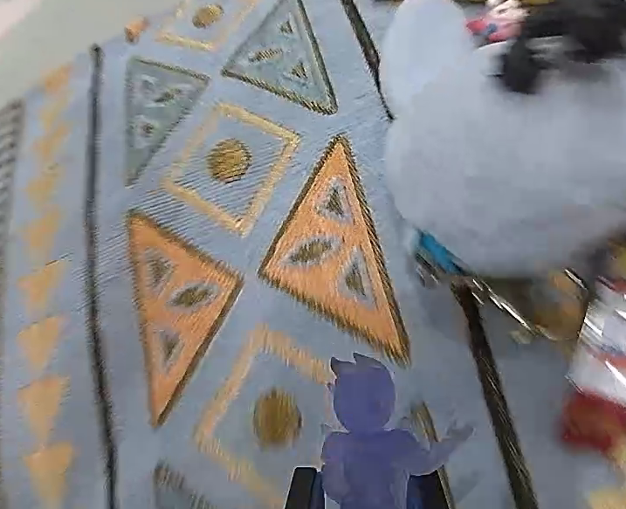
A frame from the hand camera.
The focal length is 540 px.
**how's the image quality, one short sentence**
The image is soft and somewhat blurry, especially towards the right side.

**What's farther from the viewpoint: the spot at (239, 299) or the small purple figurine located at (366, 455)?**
That would be the spot at (239, 299).

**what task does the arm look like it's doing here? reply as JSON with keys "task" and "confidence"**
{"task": "holding or reaching for a small purple figure over a patterned cloth", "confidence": "medium"}

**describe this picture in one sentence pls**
A purple figure sits by dark gripper tips above a blue cloth with orange triangles and yellow diamonds, with a fuzzy pale blue object and other colorful items on the right.

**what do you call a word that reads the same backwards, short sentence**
A word that reads the same backwards is called a palindrome.

